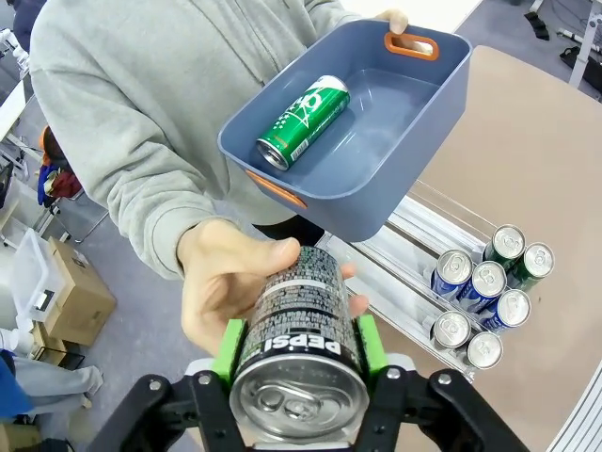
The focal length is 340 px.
Width-wise, the green can seen at [304, 121] comes in at 2 inches.
